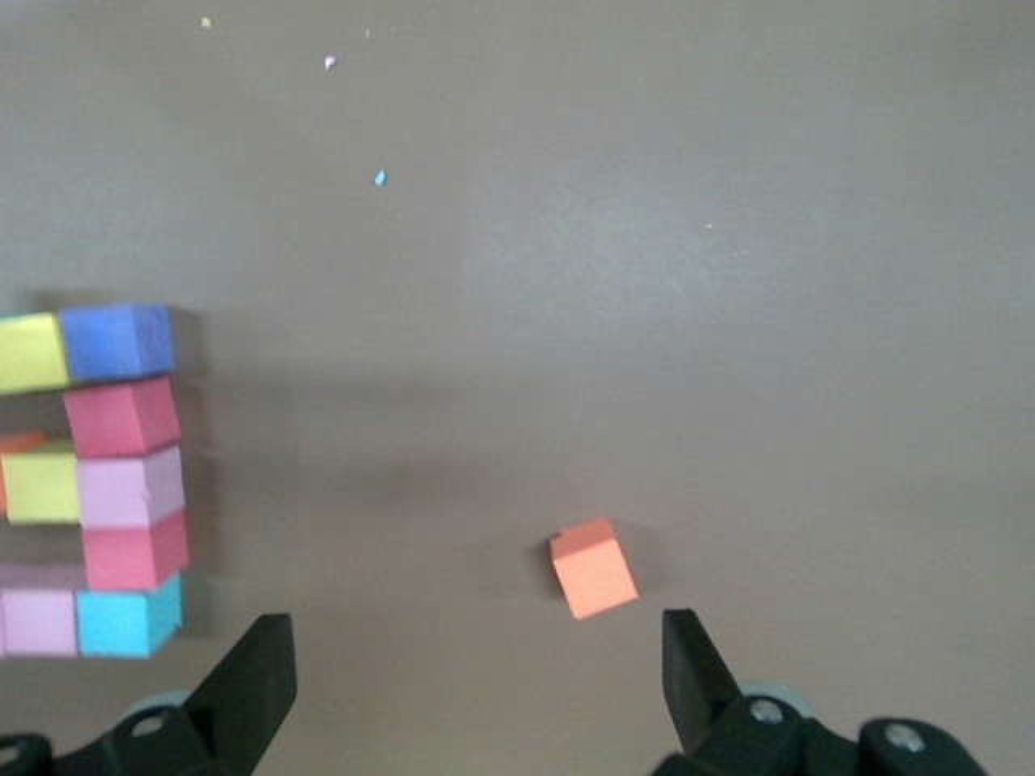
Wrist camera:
> If the image were rotated by 180 degrees, would the cube at pixel <591, 566> lie to the left or right of the yellow block at pixel <34, 364>?
left
> Shifting my gaze from the purple block at pixel <123, 492> to the cube at pixel <591, 566> in this shot, do my eyes move left or right?
right
> Should a centred tool travel away from or towards the left side of the frame to grab the yellow block at pixel <34, 364>?
towards
> To protect a centred gripper from the purple block at pixel <123, 492>, on which side should a bumper pad go, right or left?
left
